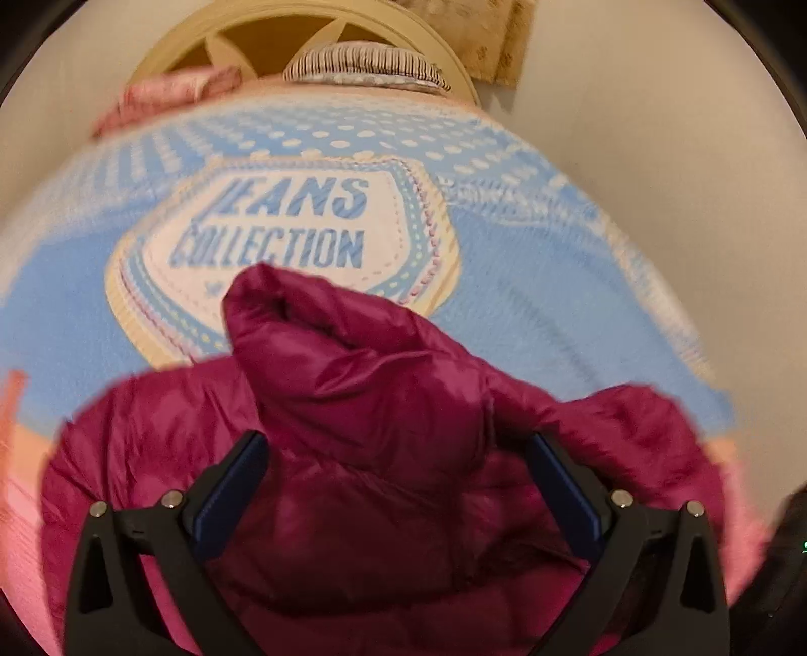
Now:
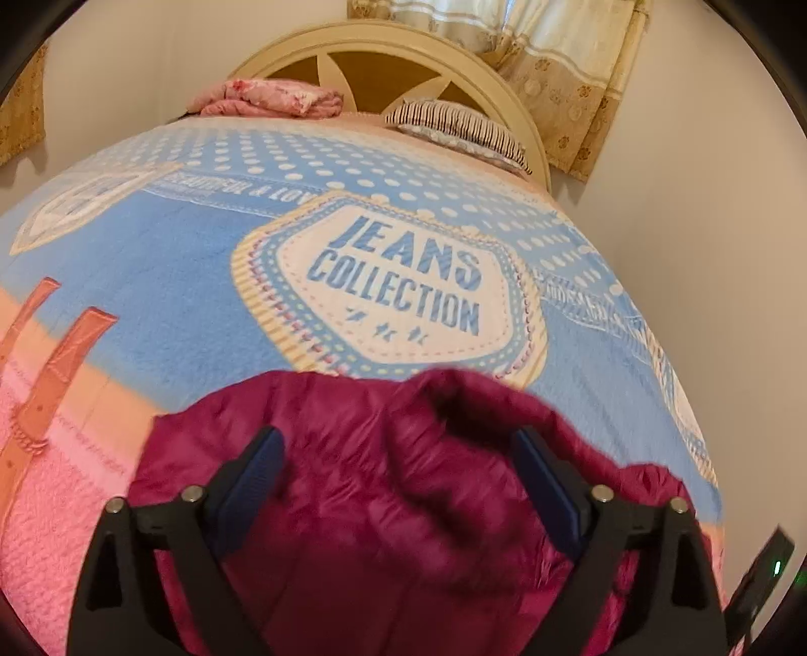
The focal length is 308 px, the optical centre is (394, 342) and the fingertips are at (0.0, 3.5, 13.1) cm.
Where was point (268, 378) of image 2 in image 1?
[107, 391]
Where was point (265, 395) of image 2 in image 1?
[104, 410]
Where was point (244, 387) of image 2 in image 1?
[87, 408]
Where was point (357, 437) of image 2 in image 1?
[184, 430]
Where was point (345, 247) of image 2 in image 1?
[208, 217]
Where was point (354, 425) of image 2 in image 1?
[179, 418]
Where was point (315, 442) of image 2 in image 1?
[143, 448]
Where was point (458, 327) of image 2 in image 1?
[335, 264]
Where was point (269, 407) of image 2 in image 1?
[108, 422]
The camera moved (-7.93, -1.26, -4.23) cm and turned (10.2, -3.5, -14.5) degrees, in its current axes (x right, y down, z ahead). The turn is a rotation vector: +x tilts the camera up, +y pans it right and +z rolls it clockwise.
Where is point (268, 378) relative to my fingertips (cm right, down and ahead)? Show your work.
In image 1: (107, 391)
Lens distortion: too large to triangulate
Depth ≈ 15.5 cm
Right of the camera ≈ -6.8 cm
Down from the camera ≈ 1.9 cm
Offset = (right, down, depth) - fingertips = (-6.8, 1.9, 15.5) - (0.0, 3.5, 13.1) = (-6.8, -1.6, 2.4) cm
Would the fingertips close on that exact spot? no
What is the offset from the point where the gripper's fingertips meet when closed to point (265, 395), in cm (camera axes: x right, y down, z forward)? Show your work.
In image 1: (104, 410)
Lens distortion: too large to triangulate
Depth ≈ 14.3 cm
Right of the camera ≈ -6.5 cm
Down from the camera ≈ 2.7 cm
Offset = (right, down, depth) - fingertips = (-6.5, 2.7, 14.3) - (0.0, 3.5, 13.1) = (-6.5, -0.8, 1.2) cm
Would the fingertips close on that exact spot? no
